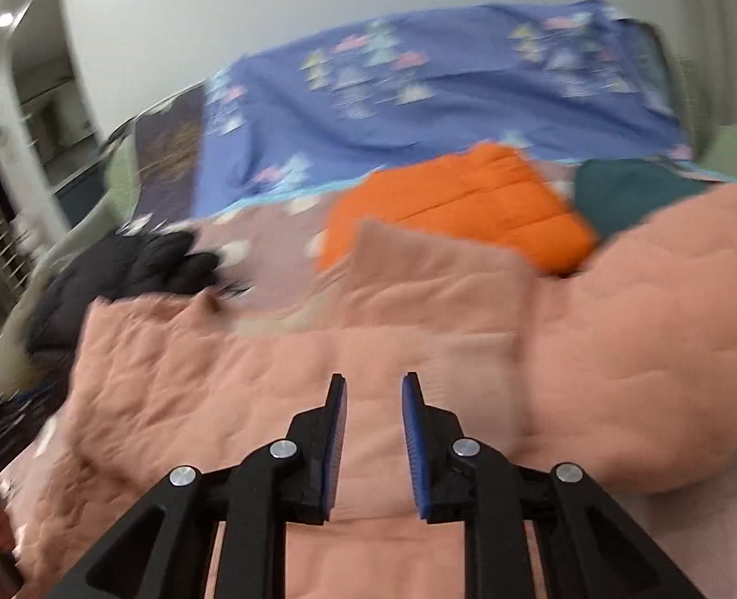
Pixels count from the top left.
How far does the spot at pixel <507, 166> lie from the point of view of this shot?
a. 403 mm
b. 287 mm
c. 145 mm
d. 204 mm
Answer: b.
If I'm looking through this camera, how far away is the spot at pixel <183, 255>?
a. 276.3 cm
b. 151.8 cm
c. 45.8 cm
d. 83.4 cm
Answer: c.
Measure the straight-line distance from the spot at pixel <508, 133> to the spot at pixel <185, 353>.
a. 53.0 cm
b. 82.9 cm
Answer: b.
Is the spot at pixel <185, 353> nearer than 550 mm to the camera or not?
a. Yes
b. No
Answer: a.
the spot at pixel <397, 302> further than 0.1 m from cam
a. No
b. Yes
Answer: b.
